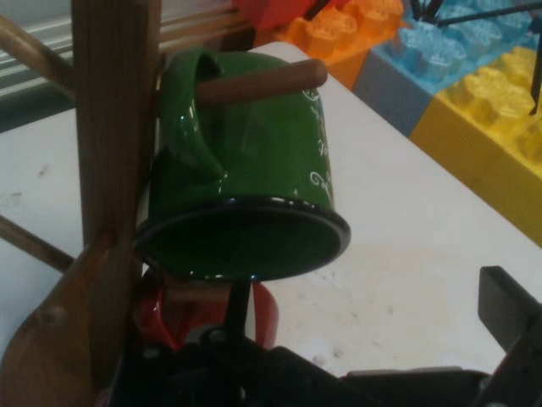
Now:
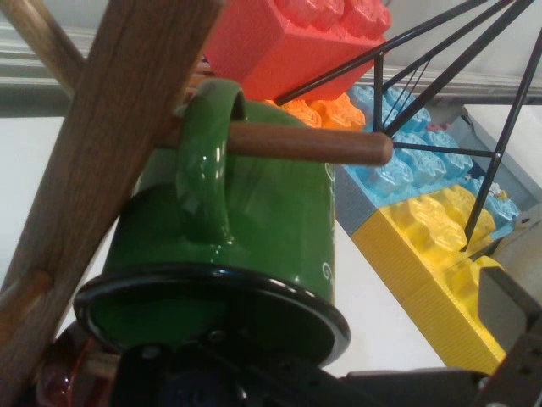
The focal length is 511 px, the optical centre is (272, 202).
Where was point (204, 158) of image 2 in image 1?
[182, 118]
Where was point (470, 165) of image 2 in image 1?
[528, 21]
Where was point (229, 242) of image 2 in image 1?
[225, 176]
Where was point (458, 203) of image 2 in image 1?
[520, 66]
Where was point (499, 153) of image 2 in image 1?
out of view
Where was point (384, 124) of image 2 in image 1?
[424, 4]
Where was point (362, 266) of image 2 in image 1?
[419, 158]
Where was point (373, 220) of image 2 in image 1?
[432, 108]
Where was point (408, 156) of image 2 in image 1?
[457, 31]
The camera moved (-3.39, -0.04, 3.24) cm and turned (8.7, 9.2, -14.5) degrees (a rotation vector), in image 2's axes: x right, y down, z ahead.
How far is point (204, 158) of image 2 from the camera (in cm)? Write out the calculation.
In image 1: (182, 118)
Lens distortion: small
With the camera's turn undone = (182, 118) rotated by (-8.7, -9.2, 14.5) degrees = (112, 163)
Disparity in x = 112 - 204 = -92 px
Pixels from centre = 112 - 272 = -160 px
Depth = (focal length · move right - pixels from centre · move ahead) / disparity = (511 · (-3.39) - (-160) · 3.24) / (-92) = (-1732.29 - (-518.4)) / (-92) = -1213.89 / (-92) = 13.2 cm
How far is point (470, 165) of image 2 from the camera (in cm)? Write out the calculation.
In image 1: (528, 21)
Lens distortion: small
With the camera's turn undone = (528, 21) rotated by (-8.7, -9.2, 14.5) degrees = (450, 165)
Disparity in x = 450 - 470 = -20 px
Pixels from centre = 450 - 272 = 178 px
Depth = (focal length · move right - pixels from centre · move ahead) / disparity = (511 · (-3.39) - 178 · 3.24) / (-20) = (-1732.29 - 576.72) / (-20) = -2309.01 / (-20) = 115.5 cm
